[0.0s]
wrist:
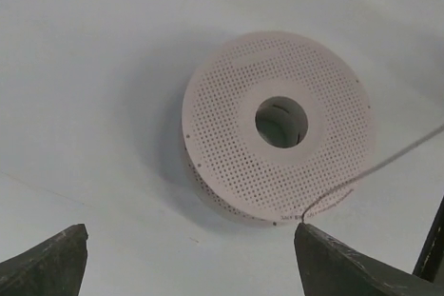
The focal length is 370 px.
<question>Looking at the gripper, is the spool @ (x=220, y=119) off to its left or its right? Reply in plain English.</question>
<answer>Right, that's it.</answer>
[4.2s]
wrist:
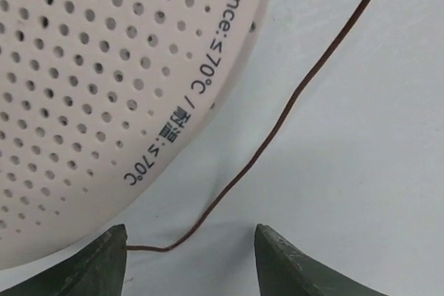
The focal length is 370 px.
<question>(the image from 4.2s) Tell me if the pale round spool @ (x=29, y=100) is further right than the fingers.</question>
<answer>No.</answer>
